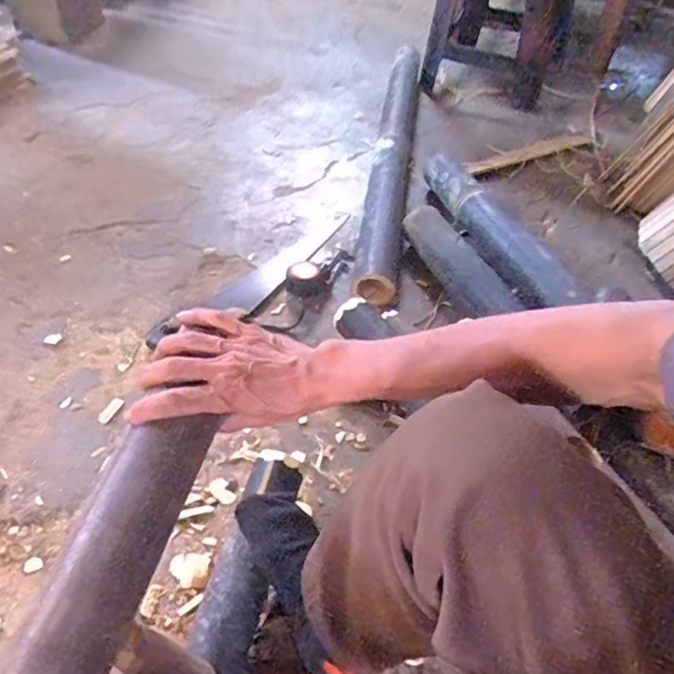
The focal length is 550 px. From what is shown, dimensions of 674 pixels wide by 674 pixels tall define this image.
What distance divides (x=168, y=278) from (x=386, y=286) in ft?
1.427

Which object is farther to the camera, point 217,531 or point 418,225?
point 418,225

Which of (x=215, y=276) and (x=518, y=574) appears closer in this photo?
(x=518, y=574)

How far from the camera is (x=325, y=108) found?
5.227 ft

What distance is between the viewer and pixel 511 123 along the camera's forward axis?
1.525 meters

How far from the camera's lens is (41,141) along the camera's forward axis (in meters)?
1.393

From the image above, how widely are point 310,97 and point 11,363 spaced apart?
1.162 metres

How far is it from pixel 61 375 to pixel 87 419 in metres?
0.112

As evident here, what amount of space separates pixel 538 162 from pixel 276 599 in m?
1.115

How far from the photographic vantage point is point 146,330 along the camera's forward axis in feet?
3.207

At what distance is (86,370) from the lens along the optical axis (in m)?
0.913

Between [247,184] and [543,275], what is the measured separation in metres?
0.738

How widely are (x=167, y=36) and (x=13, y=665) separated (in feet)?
6.812

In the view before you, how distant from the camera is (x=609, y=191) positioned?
1416mm

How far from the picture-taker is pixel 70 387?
0.889 meters

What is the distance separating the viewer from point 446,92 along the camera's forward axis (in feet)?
5.422

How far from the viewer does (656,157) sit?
1256 mm

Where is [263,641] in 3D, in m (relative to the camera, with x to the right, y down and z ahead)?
(-0.082, 0.341, 0.610)

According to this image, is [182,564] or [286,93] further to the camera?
[286,93]

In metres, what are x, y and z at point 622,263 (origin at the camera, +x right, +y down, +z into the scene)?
(0.548, -0.141, 1.049)

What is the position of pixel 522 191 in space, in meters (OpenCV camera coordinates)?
(0.469, -0.370, 1.383)

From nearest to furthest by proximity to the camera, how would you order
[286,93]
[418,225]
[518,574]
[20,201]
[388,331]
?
1. [518,574]
2. [388,331]
3. [418,225]
4. [20,201]
5. [286,93]

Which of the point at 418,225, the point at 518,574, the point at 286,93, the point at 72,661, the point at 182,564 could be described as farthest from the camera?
the point at 286,93
